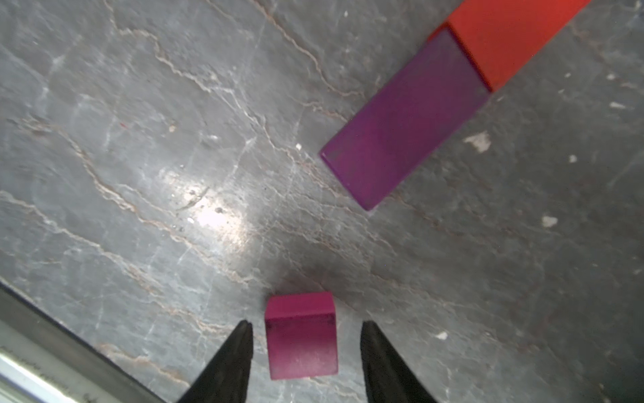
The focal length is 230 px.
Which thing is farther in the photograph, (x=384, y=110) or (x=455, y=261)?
(x=455, y=261)

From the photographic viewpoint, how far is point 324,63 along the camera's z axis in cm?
9.0

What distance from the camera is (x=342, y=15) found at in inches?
3.45

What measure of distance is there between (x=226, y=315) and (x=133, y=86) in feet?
0.32

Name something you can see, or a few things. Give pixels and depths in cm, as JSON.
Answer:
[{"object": "magenta block", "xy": [302, 334], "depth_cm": 9.3}, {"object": "table", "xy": [140, 174], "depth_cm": 9.5}, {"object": "purple block", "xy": [400, 118], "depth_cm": 8.1}]

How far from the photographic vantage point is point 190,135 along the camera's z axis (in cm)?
9.3

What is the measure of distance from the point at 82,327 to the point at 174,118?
0.10 metres

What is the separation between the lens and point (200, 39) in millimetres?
87

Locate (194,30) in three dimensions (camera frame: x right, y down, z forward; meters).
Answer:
(-0.045, -0.061, 0.086)

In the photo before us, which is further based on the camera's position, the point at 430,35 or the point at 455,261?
the point at 455,261

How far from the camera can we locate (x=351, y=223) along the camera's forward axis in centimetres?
10.2

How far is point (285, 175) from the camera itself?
0.320 feet

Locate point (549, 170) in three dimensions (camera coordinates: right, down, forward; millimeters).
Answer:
(108, -13, 102)

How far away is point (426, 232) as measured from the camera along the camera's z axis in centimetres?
10.5

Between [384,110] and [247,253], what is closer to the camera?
[384,110]

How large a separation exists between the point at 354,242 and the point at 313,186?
0.101 ft

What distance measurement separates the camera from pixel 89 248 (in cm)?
9.9

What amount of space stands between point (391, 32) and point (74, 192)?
0.473ft
